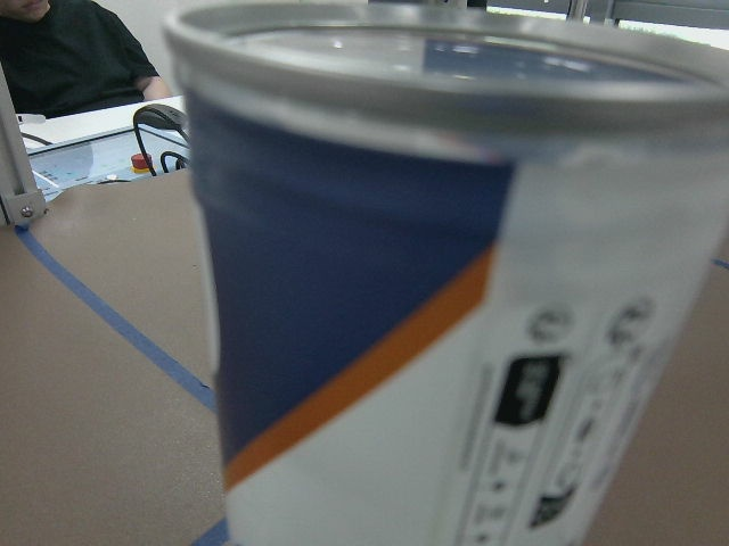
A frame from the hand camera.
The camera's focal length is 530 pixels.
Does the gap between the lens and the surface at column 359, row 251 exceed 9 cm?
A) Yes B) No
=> A
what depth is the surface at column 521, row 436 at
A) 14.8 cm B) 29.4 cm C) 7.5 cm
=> A
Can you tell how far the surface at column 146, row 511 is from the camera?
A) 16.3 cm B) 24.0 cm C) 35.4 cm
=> B
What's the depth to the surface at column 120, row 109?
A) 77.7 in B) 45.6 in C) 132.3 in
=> B
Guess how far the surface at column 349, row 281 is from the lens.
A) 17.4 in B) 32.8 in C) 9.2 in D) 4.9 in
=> D
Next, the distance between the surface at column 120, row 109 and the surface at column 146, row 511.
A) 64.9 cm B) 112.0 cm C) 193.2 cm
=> B
